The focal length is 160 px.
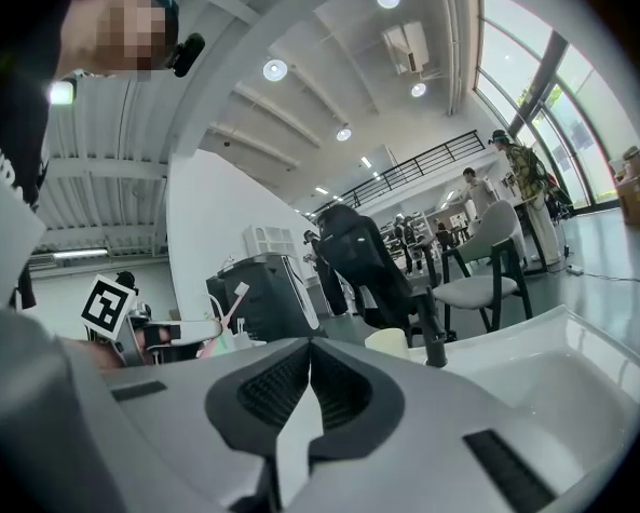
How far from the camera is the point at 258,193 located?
10.405ft

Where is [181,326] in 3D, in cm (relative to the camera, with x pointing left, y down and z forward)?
(17.9, 9.1, 16.2)

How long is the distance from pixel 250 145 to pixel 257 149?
13.40 inches

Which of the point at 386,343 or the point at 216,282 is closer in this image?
the point at 386,343

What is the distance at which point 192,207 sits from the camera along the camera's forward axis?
127.6cm

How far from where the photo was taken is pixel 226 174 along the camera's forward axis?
264.6 cm

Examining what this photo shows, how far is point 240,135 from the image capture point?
435.7 cm

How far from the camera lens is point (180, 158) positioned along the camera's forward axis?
120.3 centimetres

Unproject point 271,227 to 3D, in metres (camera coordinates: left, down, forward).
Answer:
(0.904, -0.548, 2.941)

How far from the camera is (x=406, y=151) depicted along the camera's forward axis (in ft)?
15.664

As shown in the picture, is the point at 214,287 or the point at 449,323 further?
the point at 214,287

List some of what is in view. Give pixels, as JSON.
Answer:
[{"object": "toothbrush", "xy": [241, 289]}]

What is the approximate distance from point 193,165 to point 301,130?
198.18 inches

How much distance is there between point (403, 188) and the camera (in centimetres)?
463.7

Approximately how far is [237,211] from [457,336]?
10.636ft

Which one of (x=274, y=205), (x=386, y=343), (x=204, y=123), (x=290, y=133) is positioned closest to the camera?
(x=386, y=343)

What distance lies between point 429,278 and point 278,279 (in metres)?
1.077

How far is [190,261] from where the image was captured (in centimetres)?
112.3
